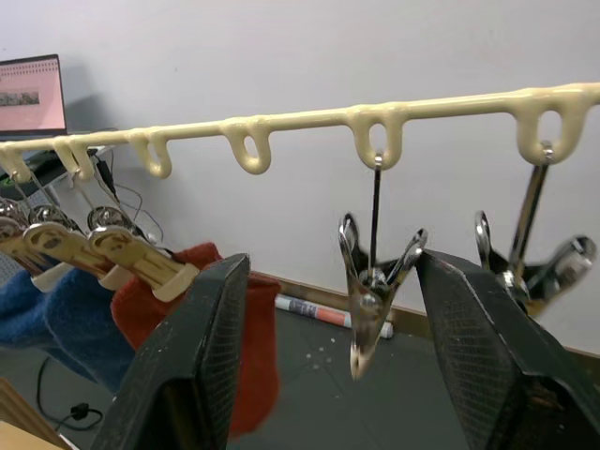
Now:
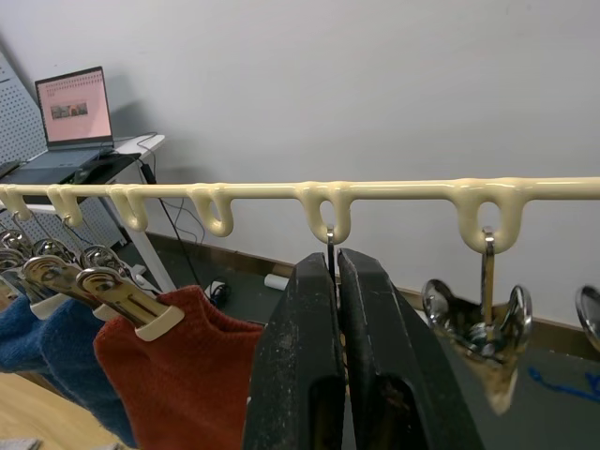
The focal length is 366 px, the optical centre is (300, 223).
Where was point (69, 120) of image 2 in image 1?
[18, 109]
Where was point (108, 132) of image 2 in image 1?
[62, 125]
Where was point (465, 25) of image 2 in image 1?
[432, 41]
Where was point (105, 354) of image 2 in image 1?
moved
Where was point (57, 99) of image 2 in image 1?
[4, 86]
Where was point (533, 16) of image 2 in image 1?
[494, 38]
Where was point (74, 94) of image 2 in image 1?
[25, 81]
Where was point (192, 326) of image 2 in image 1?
moved
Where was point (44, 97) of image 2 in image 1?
out of view
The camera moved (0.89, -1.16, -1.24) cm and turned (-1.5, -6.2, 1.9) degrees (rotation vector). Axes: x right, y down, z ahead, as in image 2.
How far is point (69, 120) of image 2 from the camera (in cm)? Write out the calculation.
Same point in image 1: (18, 109)
Lens distortion: too large to triangulate
Depth by eye ≈ 116.5 cm
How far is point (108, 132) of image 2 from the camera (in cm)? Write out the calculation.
Same point in image 1: (62, 125)
Lens distortion: small
Corrected for the turn = (62, 125) rotated by (1.5, 6.2, -1.9) degrees = (110, 128)
Disparity in y = 128 - 132 = -4 px, too small to triangulate
Depth by eye ≈ 111.2 cm
